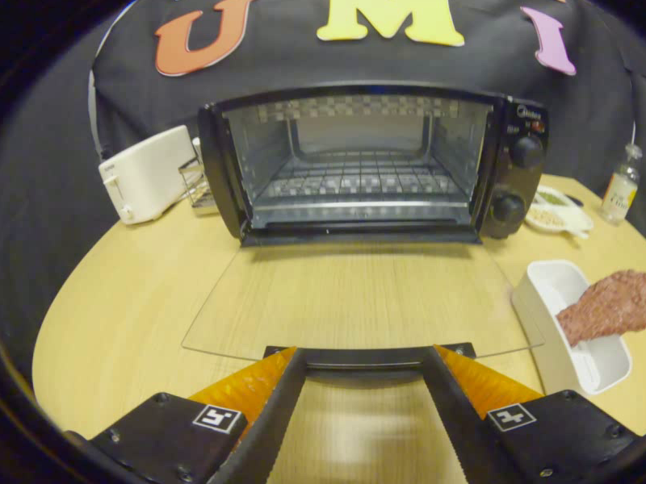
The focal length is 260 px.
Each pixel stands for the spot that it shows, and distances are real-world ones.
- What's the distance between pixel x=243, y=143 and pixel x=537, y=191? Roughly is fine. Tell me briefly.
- roughly 51 cm
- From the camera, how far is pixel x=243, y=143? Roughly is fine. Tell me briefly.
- Roughly 26 cm from the viewpoint.
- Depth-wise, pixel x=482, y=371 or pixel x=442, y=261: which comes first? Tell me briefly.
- I'd say pixel x=482, y=371.
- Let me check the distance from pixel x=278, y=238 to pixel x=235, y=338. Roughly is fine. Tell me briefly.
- Just about 13 cm.
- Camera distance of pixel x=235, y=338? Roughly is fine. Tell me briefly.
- Roughly 22 cm from the viewpoint.
